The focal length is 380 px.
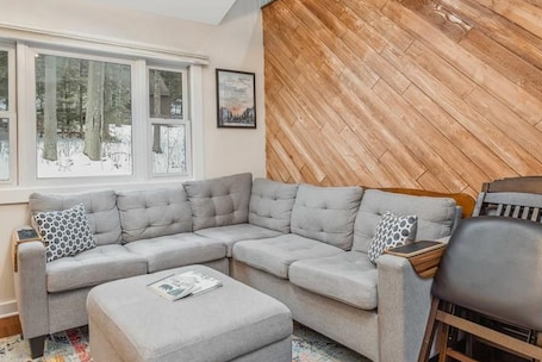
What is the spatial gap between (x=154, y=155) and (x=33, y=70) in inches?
47.5

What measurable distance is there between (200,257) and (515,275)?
1892mm

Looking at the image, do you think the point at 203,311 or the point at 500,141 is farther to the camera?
the point at 500,141

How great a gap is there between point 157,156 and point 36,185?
1073 mm

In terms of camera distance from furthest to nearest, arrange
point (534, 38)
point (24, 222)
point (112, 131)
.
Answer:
point (112, 131) > point (24, 222) > point (534, 38)

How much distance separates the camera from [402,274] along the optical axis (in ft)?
6.09

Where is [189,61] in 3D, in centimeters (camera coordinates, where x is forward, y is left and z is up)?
(353, 77, 114)

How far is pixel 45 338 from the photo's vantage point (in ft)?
7.39

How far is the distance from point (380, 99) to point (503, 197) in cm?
112

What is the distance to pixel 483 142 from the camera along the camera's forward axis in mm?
2402

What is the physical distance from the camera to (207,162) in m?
3.71

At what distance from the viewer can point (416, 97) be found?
8.85ft

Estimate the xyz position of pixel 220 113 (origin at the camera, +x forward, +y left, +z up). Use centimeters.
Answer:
(377, 51, 68)

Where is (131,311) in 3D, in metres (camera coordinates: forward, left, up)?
(1.55, 0.58, -0.54)

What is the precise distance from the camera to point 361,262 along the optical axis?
2409mm

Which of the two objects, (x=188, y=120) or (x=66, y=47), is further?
(x=188, y=120)

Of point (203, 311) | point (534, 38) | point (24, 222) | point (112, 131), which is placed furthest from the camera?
point (112, 131)

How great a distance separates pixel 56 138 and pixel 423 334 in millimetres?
2878

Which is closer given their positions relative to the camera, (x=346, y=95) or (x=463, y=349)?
(x=463, y=349)

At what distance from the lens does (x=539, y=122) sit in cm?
218

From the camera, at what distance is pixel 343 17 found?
3.17m

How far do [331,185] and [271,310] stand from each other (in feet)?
6.33

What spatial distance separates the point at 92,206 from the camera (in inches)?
110
